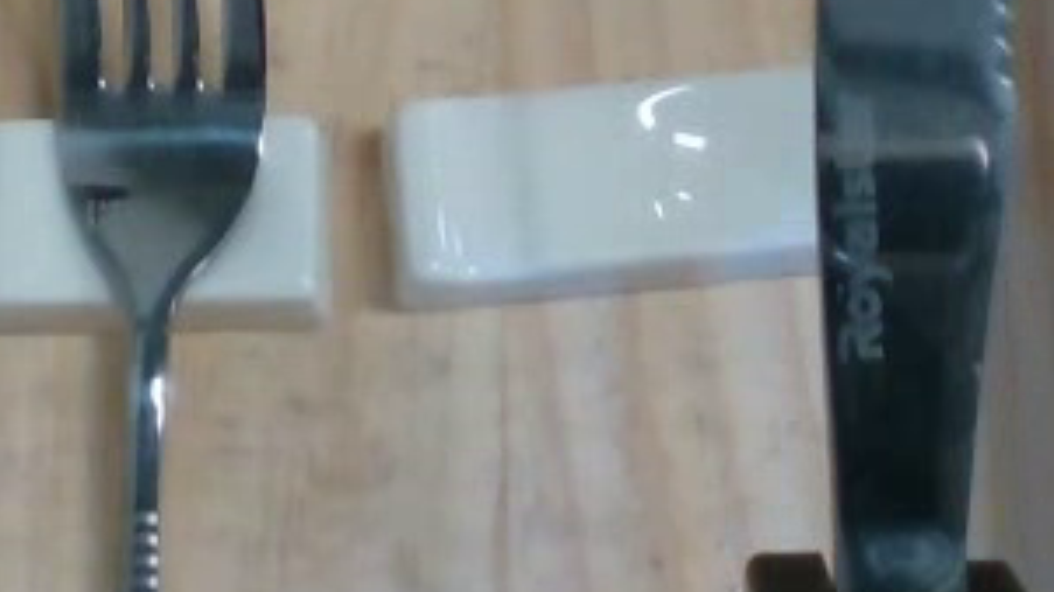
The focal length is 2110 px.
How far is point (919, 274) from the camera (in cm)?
16.3
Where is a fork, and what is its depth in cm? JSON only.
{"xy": [155, 408], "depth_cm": 32.6}
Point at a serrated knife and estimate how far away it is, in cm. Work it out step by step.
Location: (912, 92)
Opposite edges: (817, 129), (1010, 129)
Size in pixels = 1010 - 817 = 193 px
Real size ≈ 1.4 cm
Distance from the camera = focal length · real size / size in pixels = 2110 · 1.4 / 193 = 15.3 cm
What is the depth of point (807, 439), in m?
0.35
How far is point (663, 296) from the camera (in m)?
0.35
